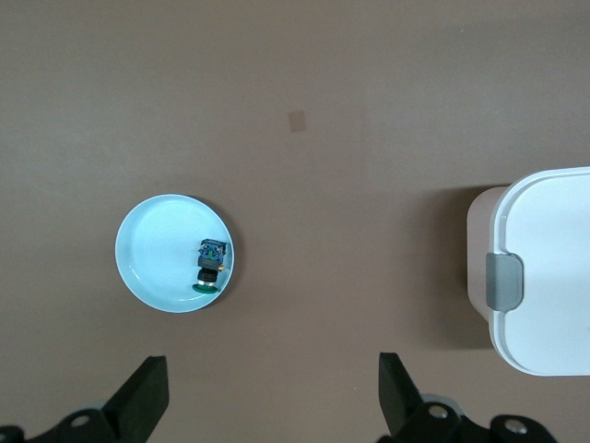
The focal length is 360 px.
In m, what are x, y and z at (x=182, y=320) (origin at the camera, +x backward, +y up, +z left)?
(-0.581, -0.155, 0.189)

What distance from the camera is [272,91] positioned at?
526mm

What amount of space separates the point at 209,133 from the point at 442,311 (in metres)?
0.451

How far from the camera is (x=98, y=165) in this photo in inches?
21.82

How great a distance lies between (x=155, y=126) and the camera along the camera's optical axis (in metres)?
0.542

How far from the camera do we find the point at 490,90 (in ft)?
1.678

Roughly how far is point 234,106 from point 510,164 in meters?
0.417

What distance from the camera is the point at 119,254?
0.553 metres

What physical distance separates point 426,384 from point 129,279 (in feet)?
1.654

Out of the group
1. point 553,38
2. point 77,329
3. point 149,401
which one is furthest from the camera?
point 77,329

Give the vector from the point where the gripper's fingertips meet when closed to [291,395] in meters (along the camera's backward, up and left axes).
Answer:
(-0.424, -0.219, 0.000)

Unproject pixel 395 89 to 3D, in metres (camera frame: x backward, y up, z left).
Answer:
(-0.517, 0.198, -0.141)

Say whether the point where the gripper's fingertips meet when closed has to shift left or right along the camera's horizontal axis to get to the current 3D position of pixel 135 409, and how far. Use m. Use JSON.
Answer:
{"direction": "left", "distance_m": 0.044}

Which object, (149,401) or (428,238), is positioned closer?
(149,401)

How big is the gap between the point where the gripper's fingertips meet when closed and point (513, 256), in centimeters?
33.2

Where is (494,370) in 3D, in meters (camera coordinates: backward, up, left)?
(-0.565, -0.231, -0.314)

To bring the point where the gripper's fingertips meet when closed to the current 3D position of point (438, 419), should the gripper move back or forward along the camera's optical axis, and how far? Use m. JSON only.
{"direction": "back", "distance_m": 0.064}

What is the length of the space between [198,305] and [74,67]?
40.7 centimetres

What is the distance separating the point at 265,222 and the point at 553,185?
36.9 centimetres

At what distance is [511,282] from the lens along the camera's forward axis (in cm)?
38.8

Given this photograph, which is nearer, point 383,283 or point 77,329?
point 383,283

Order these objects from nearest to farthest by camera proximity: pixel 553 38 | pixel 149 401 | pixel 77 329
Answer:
pixel 149 401 < pixel 553 38 < pixel 77 329

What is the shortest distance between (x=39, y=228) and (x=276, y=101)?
432 millimetres

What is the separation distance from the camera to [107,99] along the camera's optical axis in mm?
540

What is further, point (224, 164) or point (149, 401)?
point (224, 164)

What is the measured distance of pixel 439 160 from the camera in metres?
0.527

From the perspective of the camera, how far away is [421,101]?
0.518 m
